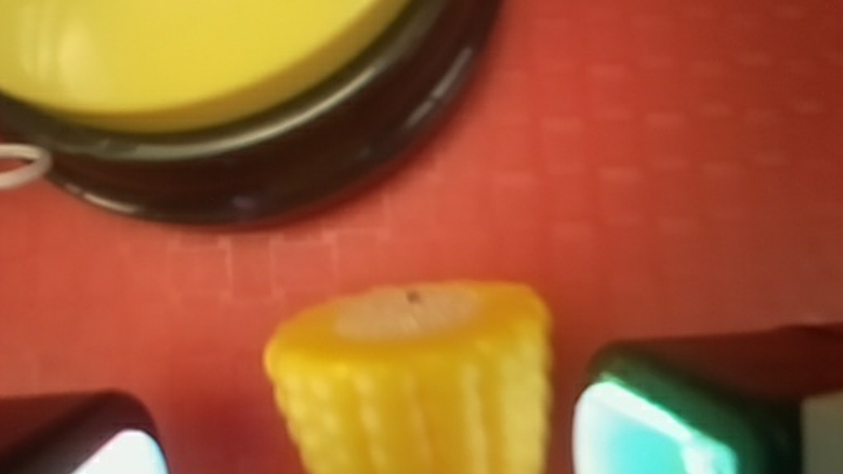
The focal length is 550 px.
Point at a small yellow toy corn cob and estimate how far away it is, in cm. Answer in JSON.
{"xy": [412, 390], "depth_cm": 5.5}
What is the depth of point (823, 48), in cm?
8.7
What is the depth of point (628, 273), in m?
0.083
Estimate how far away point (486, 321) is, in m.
0.060
